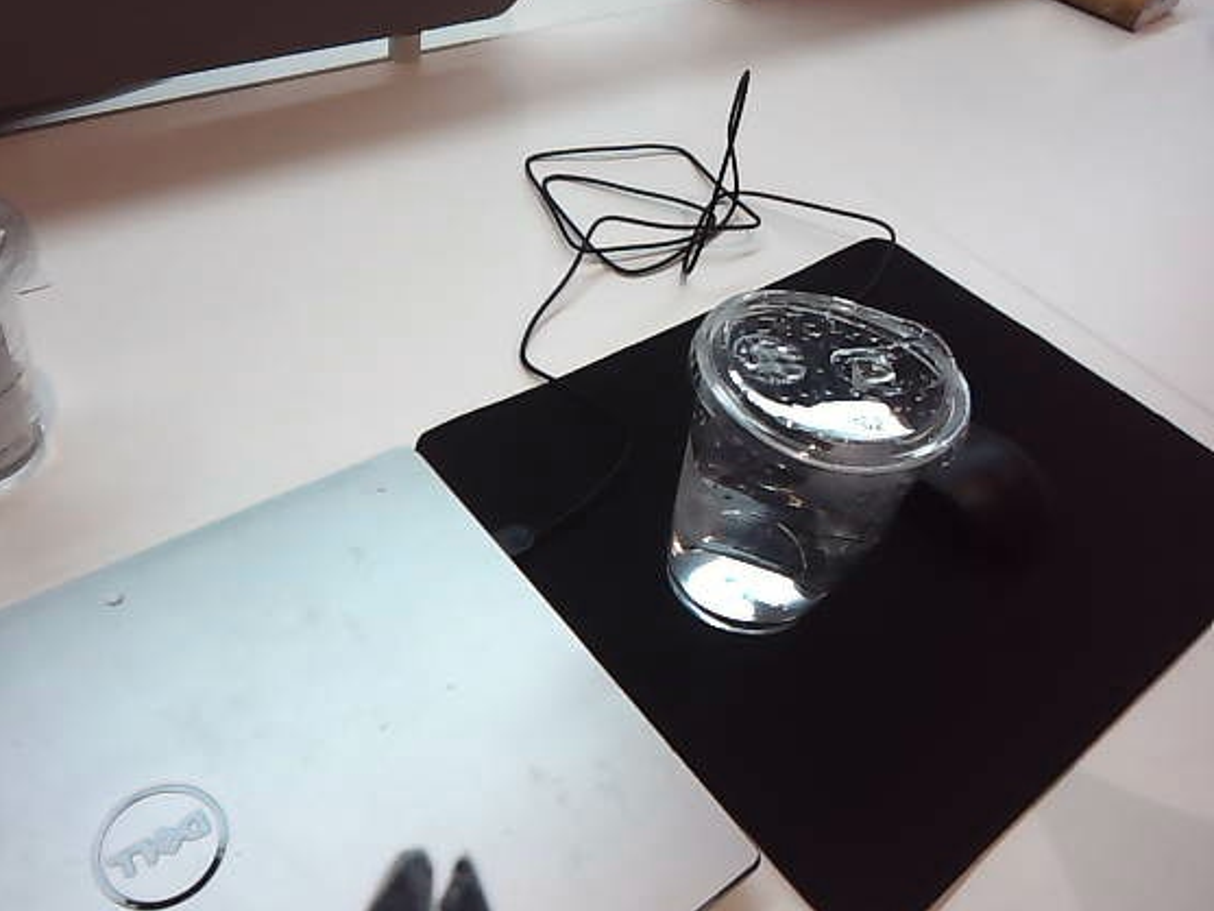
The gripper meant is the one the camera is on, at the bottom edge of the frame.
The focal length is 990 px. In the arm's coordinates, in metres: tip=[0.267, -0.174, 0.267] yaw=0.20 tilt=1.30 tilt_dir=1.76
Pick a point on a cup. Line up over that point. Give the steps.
Cup: at (811, 463)
Where the gripper would land: below the image
Error right in the image: about 0.105 m
Error up in the image: about 0.200 m
Image right, in the arm's axes = (cos(yaw), sin(yaw)) = (cos(0.20), sin(0.20)) = (0.980, 0.199)
Image up, in the arm's axes = (-sin(yaw), cos(yaw)) = (-0.199, 0.980)
Move = error right * image right + error up * image up = 0.105 * (0.980, 0.199) + 0.200 * (-0.199, 0.980) = (0.063, 0.217) m
New position = tip + move = (0.267, -0.174) + (0.063, 0.217) = (0.330, 0.043) m
Length of the move = sqrt(0.063^2 + 0.217^2) = 0.226 m
Lined up before moving (within 0.02 m)? 0.226 >= 0.02, so no
